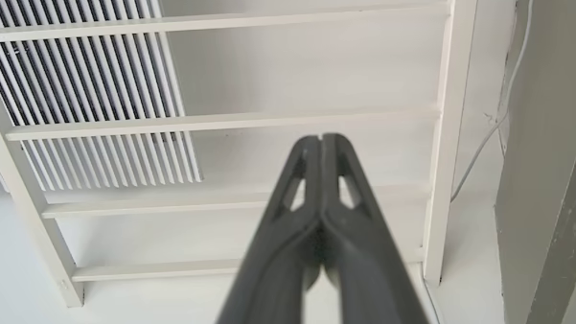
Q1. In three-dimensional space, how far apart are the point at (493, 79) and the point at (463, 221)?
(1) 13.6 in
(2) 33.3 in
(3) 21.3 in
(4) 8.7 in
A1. (1) 13.6 in

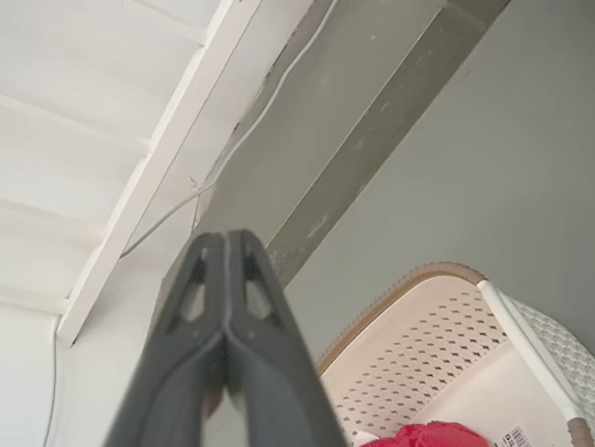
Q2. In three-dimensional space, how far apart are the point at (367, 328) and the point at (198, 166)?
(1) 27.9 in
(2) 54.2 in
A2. (1) 27.9 in

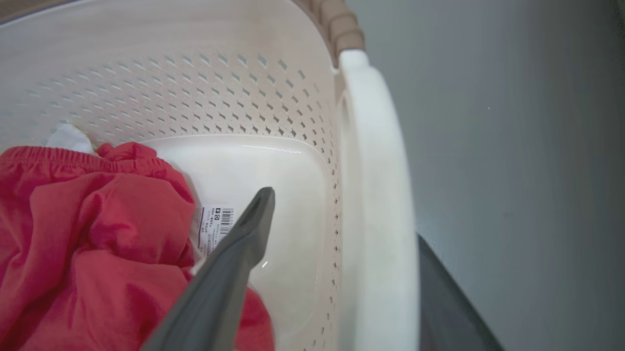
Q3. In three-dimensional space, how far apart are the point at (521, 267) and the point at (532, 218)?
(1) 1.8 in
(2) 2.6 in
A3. (1) 1.8 in

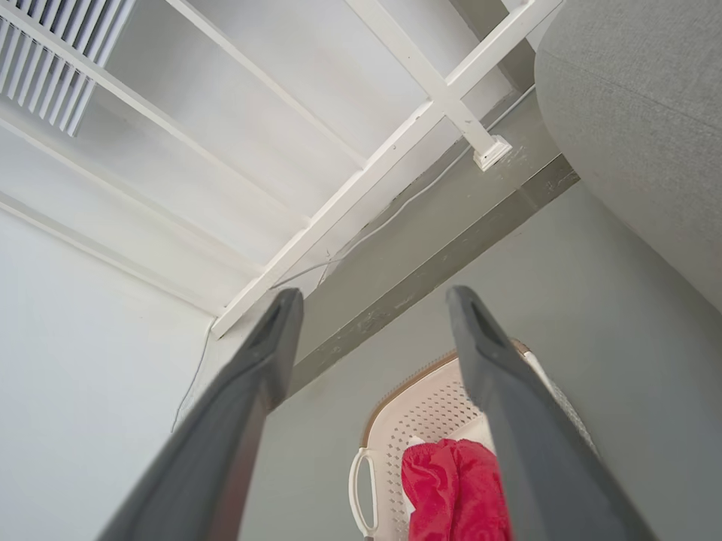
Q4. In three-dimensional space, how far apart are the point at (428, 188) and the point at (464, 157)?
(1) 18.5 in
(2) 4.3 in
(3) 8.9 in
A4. (2) 4.3 in

